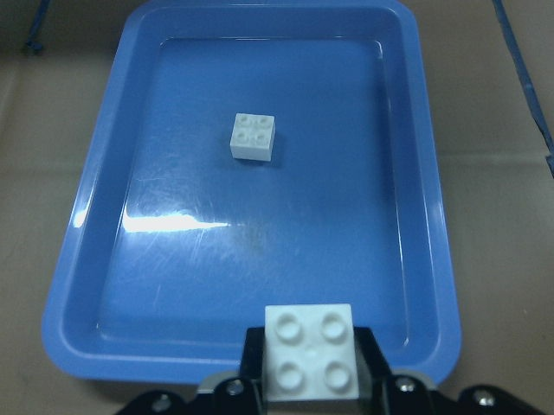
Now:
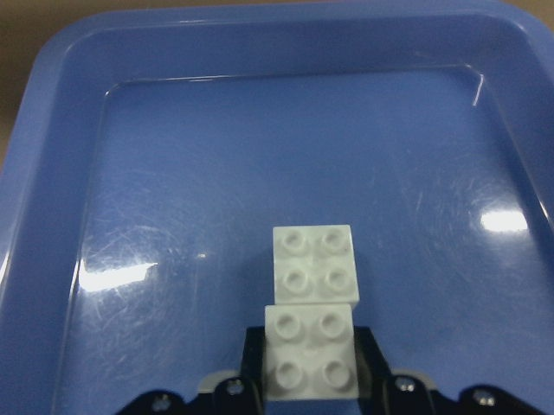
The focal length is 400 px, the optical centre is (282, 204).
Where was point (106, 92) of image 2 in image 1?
[161, 43]
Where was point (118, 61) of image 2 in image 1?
[169, 25]
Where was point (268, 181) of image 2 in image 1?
[243, 96]
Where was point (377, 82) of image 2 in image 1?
[317, 46]
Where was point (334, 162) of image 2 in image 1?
[281, 89]
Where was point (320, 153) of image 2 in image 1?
[274, 83]
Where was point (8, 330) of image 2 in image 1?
[112, 145]
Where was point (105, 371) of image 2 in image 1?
[152, 173]
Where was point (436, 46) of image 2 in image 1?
[354, 25]
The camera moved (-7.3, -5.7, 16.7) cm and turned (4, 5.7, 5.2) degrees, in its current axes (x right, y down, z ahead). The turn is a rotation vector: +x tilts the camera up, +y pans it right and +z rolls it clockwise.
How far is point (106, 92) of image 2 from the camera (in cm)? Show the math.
In image 1: (161, 43)
Lens distortion: small
With the camera's turn undone = (161, 43) rotated by (-4, -5.7, -5.2) degrees = (106, 83)
Parallax in y = 83 - 92 = -9 px, too small to triangulate
Depth: about 22.6 cm
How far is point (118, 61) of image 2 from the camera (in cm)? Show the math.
In image 1: (169, 25)
Lens distortion: small
With the camera's turn undone = (169, 25) rotated by (-4, -5.7, -5.2) degrees = (114, 65)
Parallax in x = 114 - 118 = -4 px, too small to triangulate
Depth: about 22.0 cm
